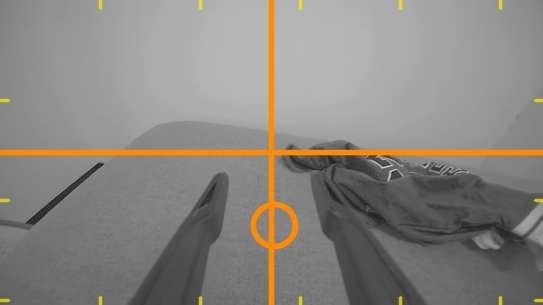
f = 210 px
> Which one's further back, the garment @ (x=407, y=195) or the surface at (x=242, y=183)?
the surface at (x=242, y=183)
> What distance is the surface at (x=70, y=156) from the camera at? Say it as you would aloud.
sixty-nine centimetres
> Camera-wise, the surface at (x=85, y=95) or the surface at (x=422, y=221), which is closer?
the surface at (x=422, y=221)
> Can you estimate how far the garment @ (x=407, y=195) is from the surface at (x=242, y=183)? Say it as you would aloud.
twenty-two centimetres
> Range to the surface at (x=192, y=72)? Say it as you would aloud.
fifty-six centimetres
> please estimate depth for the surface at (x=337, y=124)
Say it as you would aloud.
sixty-three centimetres
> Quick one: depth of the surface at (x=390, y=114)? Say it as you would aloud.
sixty-one centimetres
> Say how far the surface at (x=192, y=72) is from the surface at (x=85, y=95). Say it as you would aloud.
thirty-six centimetres
